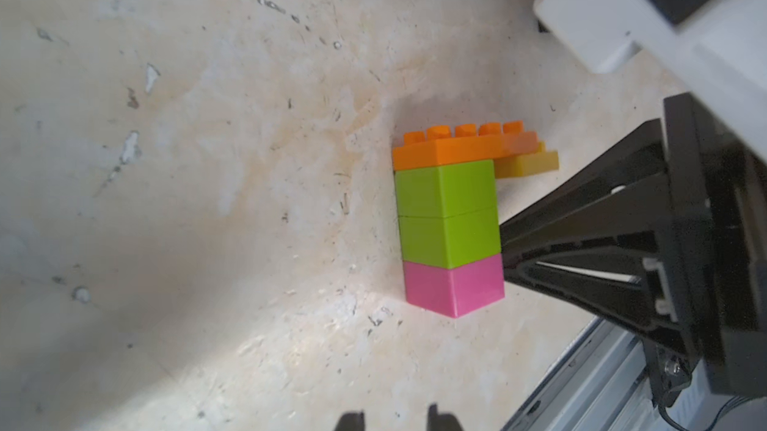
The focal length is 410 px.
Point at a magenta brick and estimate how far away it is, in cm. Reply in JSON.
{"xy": [452, 285], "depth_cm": 16.2}
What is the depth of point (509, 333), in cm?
22.8
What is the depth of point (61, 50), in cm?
11.4
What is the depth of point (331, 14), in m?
0.163
